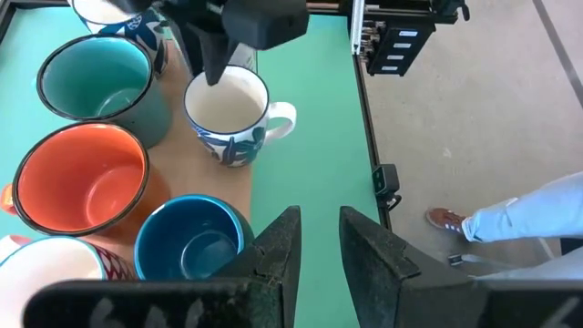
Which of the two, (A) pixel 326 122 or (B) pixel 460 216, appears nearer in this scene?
(A) pixel 326 122

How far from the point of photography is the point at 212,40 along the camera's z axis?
24.5 centimetres

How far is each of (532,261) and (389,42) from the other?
1.310 metres

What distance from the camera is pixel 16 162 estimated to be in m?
0.496

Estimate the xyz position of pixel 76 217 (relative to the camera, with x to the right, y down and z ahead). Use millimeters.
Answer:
(-229, 53, 306)

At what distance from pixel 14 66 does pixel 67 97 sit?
403 mm

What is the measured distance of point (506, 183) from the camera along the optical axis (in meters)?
1.516

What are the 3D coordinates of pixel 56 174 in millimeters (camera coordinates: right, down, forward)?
(-234, 8, 287)

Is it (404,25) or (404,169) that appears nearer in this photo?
(404,25)

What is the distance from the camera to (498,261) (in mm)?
1359

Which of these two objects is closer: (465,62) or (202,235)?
(202,235)

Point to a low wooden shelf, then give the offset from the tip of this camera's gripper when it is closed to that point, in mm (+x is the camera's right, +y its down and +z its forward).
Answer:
[196,183], offset (-132, 2, 257)

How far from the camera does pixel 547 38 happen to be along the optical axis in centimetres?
196.5

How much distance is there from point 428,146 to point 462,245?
520 millimetres

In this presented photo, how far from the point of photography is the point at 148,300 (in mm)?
35

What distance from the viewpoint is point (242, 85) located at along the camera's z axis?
0.308m

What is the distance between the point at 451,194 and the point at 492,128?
1.677 feet

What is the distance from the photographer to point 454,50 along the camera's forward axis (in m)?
1.845
